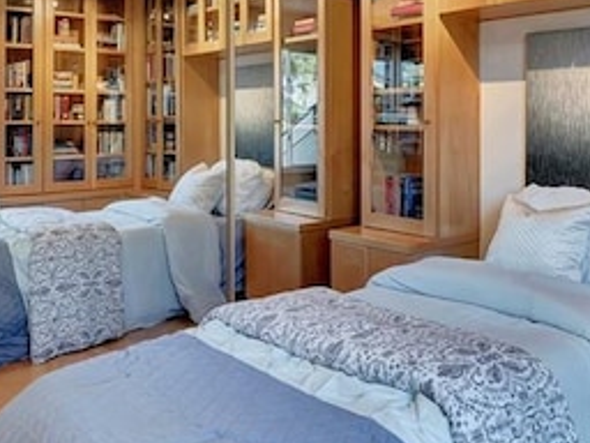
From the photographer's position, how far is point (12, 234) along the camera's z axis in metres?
3.06

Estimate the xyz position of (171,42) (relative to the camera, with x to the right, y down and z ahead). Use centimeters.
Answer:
(-58, -89, 332)

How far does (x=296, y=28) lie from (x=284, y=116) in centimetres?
49

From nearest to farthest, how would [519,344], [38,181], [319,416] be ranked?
[319,416] → [519,344] → [38,181]

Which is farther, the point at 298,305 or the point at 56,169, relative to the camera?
the point at 56,169

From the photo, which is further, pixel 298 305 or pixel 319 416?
pixel 298 305

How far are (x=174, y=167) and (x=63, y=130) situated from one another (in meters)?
0.51

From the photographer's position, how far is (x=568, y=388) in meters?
1.81

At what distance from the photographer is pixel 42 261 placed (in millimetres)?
3202

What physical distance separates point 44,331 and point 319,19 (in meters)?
2.04

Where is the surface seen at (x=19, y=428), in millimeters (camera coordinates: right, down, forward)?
(-631, 476, 1833)

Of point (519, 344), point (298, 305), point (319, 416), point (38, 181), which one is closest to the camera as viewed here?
point (319, 416)

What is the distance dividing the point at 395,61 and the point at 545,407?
2292 mm

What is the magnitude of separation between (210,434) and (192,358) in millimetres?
466

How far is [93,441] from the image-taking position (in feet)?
5.28

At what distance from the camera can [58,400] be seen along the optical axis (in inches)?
71.7

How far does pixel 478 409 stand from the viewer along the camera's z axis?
1567mm

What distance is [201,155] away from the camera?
3.46 meters

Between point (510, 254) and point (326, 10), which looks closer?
point (510, 254)

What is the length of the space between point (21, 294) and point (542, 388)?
90.6 inches

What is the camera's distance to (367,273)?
3.42 meters

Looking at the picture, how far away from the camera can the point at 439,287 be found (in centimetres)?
243

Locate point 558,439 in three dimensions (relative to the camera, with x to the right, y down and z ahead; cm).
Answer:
(68, 55, 167)
